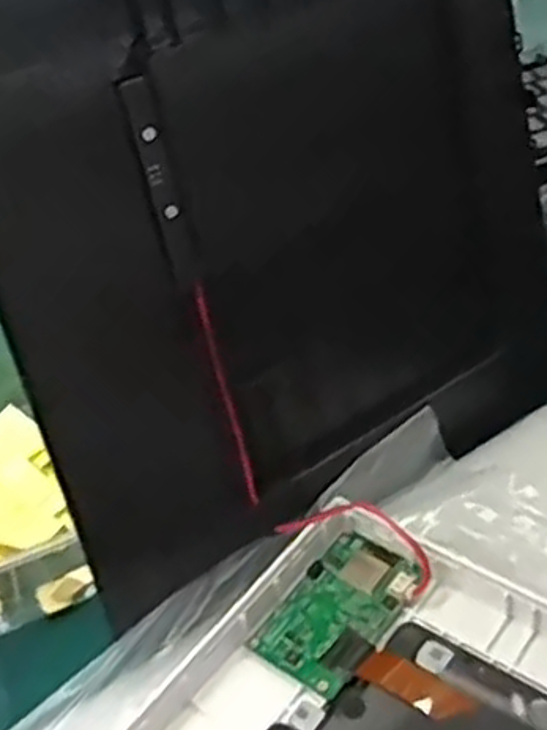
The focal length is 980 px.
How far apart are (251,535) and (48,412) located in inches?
3.89

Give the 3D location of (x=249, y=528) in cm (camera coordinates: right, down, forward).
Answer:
(-0.9, 6.2, 39.0)

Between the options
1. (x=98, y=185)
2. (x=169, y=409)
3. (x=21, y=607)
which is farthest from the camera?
(x=21, y=607)

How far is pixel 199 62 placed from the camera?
12.82 inches

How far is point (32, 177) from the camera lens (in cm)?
30.7

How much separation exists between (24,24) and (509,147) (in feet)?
0.727

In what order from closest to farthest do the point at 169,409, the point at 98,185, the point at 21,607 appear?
the point at 98,185
the point at 169,409
the point at 21,607

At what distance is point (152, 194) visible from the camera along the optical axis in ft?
1.082

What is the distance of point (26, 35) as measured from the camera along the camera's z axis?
0.958 ft

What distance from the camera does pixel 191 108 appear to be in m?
0.328

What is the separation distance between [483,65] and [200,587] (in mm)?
239

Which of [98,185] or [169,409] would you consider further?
[169,409]

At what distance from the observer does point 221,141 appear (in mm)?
337

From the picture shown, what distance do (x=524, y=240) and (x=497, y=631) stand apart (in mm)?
169

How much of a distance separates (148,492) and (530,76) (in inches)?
14.55

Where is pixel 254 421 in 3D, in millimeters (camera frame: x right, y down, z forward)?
(-7, 21, 383)

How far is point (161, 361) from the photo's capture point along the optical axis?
1.163ft

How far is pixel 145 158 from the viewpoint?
1.065 ft

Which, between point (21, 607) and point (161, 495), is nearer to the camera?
point (161, 495)

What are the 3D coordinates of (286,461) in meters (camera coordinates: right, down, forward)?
(0.005, 0.037, 0.397)

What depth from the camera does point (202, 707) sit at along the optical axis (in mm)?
362

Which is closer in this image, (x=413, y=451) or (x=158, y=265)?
(x=158, y=265)

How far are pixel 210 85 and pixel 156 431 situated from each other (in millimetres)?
125
